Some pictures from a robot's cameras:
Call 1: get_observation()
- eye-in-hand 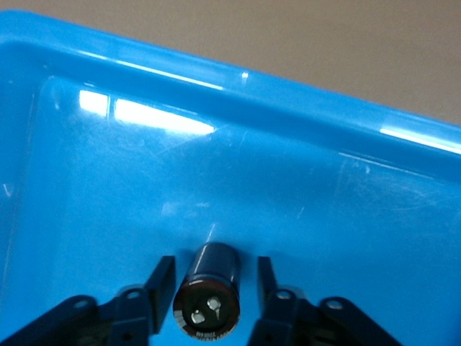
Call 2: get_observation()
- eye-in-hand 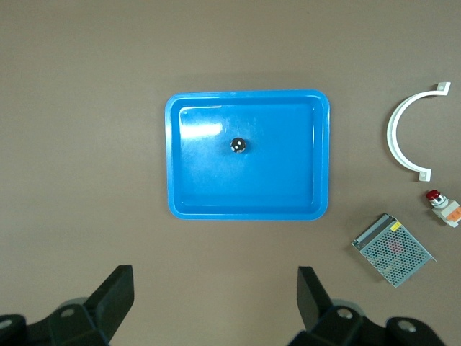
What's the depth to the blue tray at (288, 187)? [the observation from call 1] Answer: 16.1 centimetres.
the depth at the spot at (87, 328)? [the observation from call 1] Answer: 10.3 centimetres.
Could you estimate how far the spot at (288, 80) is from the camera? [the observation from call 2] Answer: 57.7 centimetres.
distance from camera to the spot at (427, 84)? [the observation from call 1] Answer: 15.1 centimetres.
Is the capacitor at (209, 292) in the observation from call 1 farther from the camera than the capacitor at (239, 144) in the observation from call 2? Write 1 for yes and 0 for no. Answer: 0
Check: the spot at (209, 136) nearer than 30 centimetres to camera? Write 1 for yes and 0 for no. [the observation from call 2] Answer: 0
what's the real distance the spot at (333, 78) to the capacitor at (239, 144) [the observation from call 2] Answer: 23.9 centimetres.
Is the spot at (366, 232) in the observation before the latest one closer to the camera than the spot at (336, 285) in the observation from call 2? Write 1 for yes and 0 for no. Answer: 1
